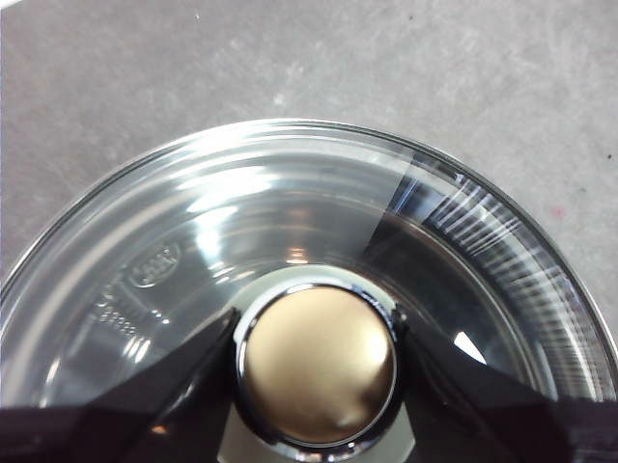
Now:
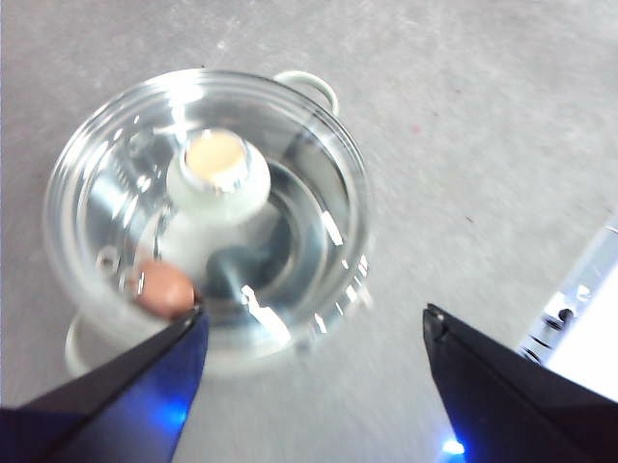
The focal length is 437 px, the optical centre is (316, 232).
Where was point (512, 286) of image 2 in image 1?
out of view
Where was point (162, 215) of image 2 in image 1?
hidden
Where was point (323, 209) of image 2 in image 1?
hidden
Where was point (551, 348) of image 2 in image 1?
out of view
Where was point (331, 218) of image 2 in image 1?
hidden
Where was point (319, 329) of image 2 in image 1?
out of view
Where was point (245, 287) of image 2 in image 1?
out of view
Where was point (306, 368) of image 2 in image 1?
out of view
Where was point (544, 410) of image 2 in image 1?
on the gripper
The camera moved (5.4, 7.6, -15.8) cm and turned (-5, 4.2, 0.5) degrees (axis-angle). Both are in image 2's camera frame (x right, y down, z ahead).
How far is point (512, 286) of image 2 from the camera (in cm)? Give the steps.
Same point in image 1: out of view, so can't triangulate
Estimated depth ≈ 48.3 cm
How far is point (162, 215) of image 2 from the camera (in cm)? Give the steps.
Same point in image 1: hidden, so can't triangulate
Estimated depth ≈ 43.1 cm
